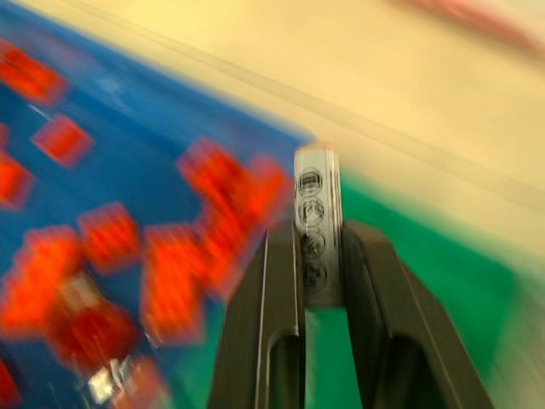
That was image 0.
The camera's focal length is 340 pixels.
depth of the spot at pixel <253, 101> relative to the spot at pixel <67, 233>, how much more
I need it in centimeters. 6.0cm.
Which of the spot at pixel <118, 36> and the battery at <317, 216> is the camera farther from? The spot at pixel <118, 36>.
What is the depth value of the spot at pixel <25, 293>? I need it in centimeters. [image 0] 19.8cm.
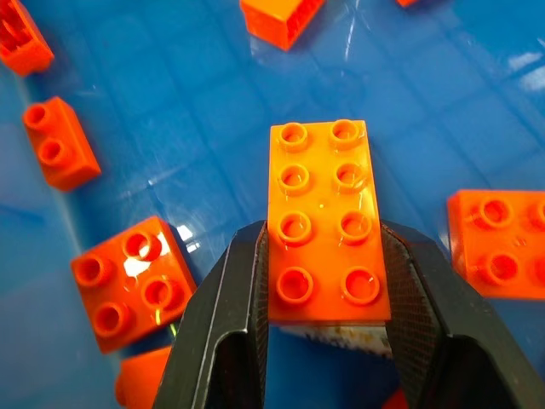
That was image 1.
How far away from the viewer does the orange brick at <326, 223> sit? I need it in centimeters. 9.2cm.
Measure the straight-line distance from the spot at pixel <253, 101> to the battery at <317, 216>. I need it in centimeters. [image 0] 20.5cm.
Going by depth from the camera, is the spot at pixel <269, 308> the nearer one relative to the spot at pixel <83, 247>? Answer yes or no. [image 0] Yes.
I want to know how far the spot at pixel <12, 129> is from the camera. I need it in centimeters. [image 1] 13.1cm.
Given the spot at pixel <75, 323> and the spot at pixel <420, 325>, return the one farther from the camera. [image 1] The spot at pixel <75, 323>.
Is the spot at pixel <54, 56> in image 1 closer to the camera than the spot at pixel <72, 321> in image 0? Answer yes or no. Yes.
